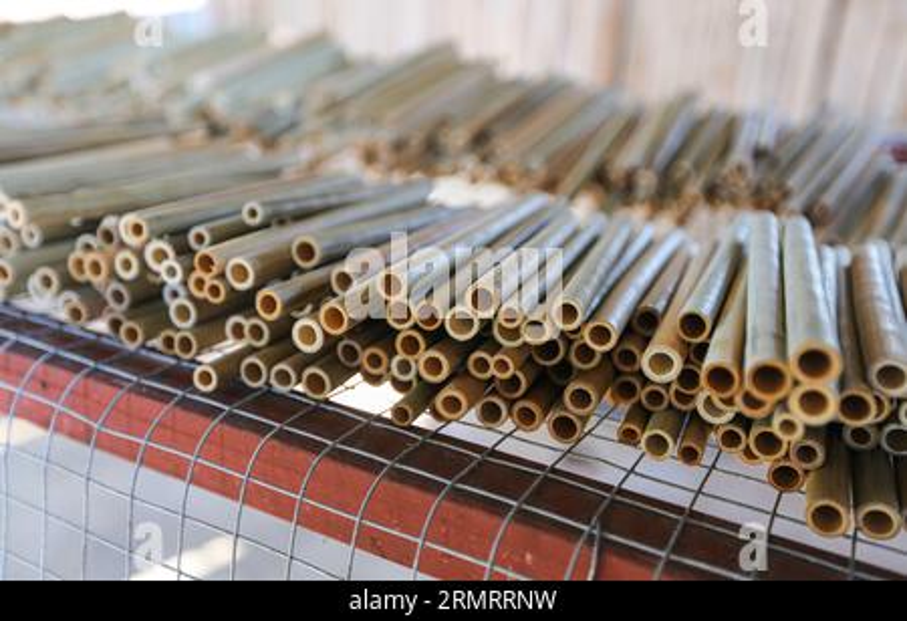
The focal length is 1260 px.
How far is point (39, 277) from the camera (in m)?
0.401
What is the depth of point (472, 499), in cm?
33.5
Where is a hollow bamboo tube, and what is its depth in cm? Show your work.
Position in the image: (766, 315)
Edge pixels: (762, 214), (768, 400)
Span in the image = √((768 − 762)² + (400 − 214)²) = 186 px
True span ≈ 4.5 cm
Depth = focal length × true span ÷ span in the image = 1260 × 4.5 ÷ 186 = 30.5 cm
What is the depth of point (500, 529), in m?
0.327
